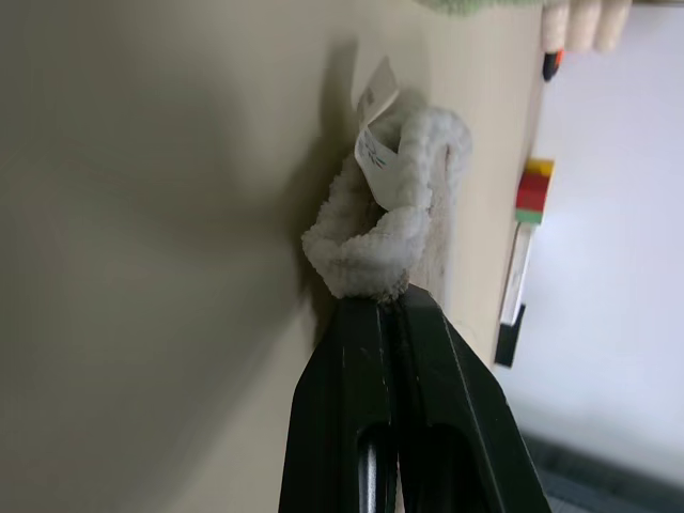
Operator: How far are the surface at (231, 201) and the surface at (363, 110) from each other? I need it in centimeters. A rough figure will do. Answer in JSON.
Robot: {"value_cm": 4}
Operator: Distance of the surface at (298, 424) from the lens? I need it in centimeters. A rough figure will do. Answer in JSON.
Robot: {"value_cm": 6}
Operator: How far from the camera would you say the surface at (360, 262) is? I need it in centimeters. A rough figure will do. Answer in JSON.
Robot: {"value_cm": 8}
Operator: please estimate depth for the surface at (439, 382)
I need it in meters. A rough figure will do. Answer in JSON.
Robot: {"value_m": 0.06}
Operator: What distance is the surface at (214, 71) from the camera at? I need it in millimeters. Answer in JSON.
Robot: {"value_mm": 64}
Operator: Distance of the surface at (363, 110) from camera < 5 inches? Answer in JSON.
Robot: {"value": true}
